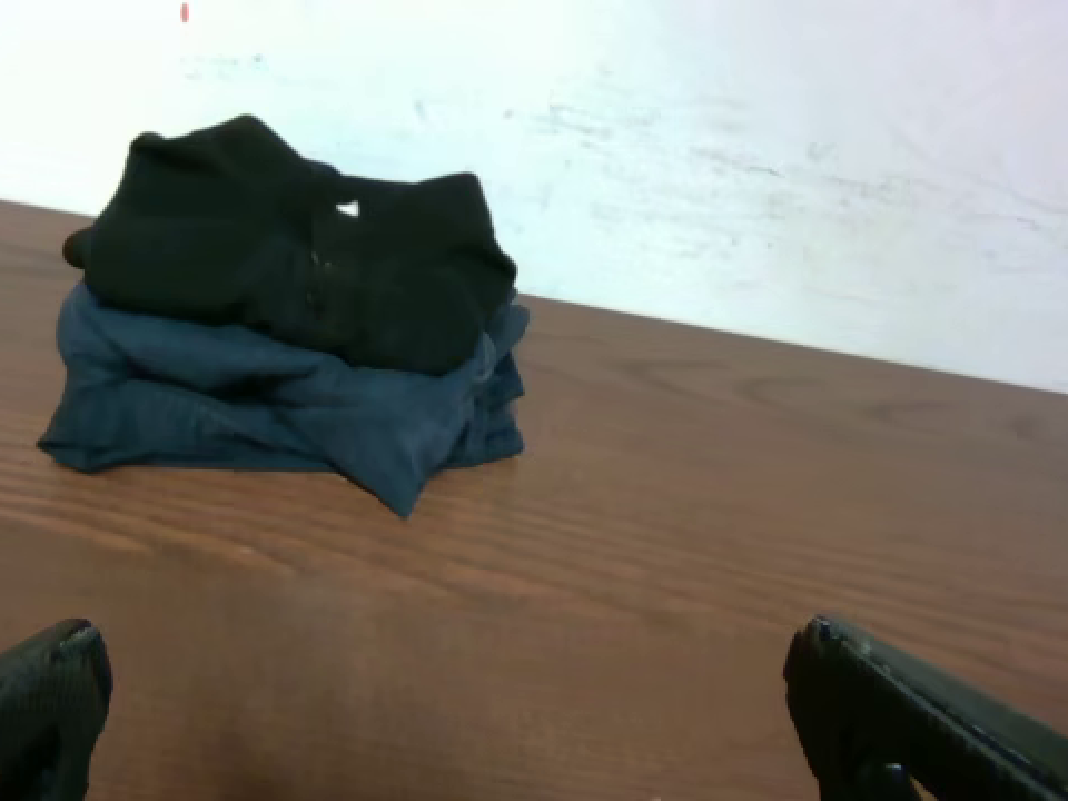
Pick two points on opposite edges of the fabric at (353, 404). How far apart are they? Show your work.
True span ~ 23.3 cm
Edges: (65, 393), (512, 411)
Apparent span = sqrt((512 - 65)**2 + (411 - 393)**2) = 447 px
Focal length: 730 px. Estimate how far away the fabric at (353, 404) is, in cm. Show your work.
Depth = focal length * true span / apparent span = 730 * 23.3 / 447 = 38.1 cm
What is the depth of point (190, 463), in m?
0.36
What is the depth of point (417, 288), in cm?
37.2
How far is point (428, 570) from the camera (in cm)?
33.3
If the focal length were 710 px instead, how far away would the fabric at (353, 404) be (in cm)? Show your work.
Depth = focal length * true span / apparent span = 710 * 23.3 / 447 = 37.0 cm
